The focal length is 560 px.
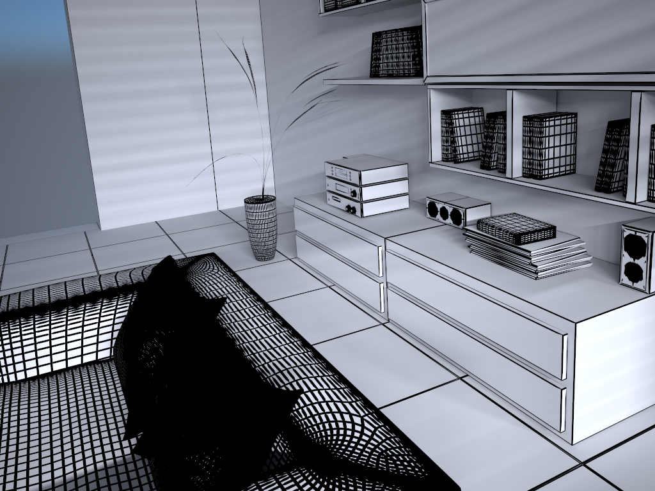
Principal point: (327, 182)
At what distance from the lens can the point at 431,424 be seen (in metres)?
2.07

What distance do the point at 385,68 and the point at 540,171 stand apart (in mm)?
1201

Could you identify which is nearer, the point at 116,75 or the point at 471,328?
the point at 471,328

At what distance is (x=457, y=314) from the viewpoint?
2340 mm

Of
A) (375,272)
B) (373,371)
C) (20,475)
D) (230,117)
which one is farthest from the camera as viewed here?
(230,117)

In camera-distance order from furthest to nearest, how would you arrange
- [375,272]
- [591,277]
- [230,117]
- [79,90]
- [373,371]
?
[230,117]
[79,90]
[375,272]
[373,371]
[591,277]

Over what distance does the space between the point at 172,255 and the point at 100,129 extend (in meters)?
1.45

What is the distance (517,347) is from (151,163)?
12.8ft

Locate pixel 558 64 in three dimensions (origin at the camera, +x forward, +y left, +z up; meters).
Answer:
(2.04, -0.84, 0.43)

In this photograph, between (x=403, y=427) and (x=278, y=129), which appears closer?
(x=403, y=427)

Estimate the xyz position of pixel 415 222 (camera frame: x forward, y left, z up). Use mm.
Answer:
(3058, -477, -213)

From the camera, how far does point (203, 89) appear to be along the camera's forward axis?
17.1 feet

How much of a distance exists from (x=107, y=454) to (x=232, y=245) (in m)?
2.81

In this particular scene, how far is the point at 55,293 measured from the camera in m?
2.09

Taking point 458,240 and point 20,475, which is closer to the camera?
point 20,475

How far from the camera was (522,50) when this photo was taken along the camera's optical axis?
7.13 feet

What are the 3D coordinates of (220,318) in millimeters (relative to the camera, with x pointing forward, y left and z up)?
(1792, 341, -432)

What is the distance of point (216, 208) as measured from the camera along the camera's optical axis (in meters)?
5.45

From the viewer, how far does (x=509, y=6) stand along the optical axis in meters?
2.20

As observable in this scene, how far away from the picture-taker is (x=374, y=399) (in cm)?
225

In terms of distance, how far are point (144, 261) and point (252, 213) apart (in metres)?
0.94

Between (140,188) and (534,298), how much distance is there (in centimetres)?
394

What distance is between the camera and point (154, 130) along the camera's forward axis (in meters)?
5.07
